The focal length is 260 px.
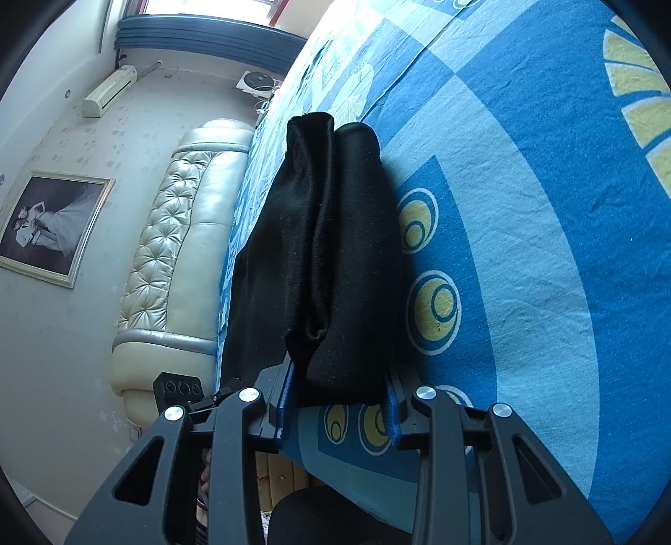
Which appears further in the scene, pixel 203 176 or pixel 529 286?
pixel 203 176

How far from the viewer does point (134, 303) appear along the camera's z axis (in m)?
0.950

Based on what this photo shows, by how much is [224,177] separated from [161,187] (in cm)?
45.3

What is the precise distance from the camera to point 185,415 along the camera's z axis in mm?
63

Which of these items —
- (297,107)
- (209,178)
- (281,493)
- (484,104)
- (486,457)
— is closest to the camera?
(486,457)

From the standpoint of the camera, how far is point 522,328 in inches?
2.76

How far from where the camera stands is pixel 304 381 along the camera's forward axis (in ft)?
0.333

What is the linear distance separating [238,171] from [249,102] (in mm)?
1401

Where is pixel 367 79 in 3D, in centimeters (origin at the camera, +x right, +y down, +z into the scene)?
(2.9, -20.7, 20.3)

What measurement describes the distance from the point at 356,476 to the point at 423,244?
0.143 meters

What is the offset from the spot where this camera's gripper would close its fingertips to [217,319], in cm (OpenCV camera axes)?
(-54.6, 13.6, 92.5)

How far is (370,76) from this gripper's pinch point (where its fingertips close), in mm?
257

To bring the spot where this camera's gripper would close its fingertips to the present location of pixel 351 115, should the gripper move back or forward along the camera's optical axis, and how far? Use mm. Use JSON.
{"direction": "forward", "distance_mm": 90}

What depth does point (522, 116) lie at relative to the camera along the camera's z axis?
0.070 metres

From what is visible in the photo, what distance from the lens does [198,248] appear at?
1.138 m

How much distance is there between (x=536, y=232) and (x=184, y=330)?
1.194 m

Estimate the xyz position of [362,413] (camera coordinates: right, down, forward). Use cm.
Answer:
(1.4, 7.8, 13.6)

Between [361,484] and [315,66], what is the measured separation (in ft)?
2.435

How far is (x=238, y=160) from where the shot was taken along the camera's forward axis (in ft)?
4.628

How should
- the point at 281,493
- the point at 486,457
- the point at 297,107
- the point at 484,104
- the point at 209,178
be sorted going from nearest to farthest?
the point at 486,457, the point at 484,104, the point at 297,107, the point at 281,493, the point at 209,178

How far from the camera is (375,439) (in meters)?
0.121

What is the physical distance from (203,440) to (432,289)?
4.31 inches

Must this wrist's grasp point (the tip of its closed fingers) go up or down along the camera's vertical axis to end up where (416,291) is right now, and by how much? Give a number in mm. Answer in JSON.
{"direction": "up", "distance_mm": 32}

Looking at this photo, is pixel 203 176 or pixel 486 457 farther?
pixel 203 176

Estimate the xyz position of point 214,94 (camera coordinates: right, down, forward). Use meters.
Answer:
(-1.297, -1.938, 1.910)

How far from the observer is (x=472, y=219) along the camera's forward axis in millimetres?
96

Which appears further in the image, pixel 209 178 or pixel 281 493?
pixel 209 178
